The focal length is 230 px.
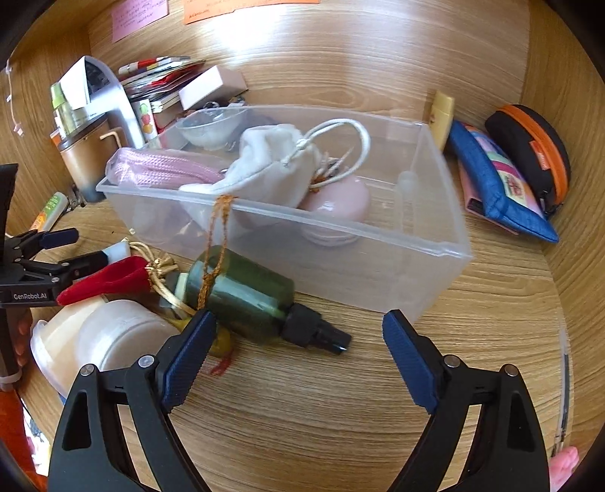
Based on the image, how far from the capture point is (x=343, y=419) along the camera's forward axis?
105 mm

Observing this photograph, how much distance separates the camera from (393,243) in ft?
0.291

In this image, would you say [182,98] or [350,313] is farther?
[182,98]

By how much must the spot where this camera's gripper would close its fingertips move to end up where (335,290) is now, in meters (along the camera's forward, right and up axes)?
(0.011, 0.022, 0.013)

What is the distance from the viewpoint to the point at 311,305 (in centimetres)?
15.2

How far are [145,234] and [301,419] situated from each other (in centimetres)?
18.9

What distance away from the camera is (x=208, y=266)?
121 mm

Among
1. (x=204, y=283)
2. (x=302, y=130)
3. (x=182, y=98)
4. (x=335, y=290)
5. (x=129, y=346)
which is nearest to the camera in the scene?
(x=129, y=346)

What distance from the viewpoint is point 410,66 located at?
218 millimetres

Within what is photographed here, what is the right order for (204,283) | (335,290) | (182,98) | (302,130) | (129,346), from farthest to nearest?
(182,98) > (302,130) > (335,290) > (204,283) > (129,346)

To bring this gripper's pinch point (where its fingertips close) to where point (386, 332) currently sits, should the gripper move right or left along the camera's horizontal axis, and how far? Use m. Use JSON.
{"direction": "right", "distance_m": 0.041}

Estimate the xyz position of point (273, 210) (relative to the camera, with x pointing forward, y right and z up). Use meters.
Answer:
(0.100, -0.011, 0.018)

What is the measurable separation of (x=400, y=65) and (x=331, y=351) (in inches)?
13.65

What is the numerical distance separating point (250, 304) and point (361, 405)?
0.281 feet

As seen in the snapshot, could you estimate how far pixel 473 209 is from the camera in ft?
0.676

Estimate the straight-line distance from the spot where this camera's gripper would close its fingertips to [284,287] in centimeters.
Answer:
2.0

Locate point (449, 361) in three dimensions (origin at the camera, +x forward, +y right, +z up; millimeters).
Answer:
(65, 54, -40)

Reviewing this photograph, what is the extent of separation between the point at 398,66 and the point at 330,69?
0.096 meters

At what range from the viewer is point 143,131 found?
0.811ft

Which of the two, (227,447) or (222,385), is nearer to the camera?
(227,447)

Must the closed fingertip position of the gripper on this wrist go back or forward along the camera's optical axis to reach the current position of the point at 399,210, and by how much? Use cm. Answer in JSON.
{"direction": "forward", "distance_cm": 7.9}

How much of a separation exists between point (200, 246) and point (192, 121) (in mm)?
184

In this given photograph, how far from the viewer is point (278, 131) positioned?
12.4cm

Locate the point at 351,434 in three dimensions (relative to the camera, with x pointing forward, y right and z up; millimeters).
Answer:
(98, 29, -101)

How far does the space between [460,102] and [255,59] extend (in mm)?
308

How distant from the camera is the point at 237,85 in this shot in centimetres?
25.9

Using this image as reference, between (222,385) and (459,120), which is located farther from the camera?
(459,120)
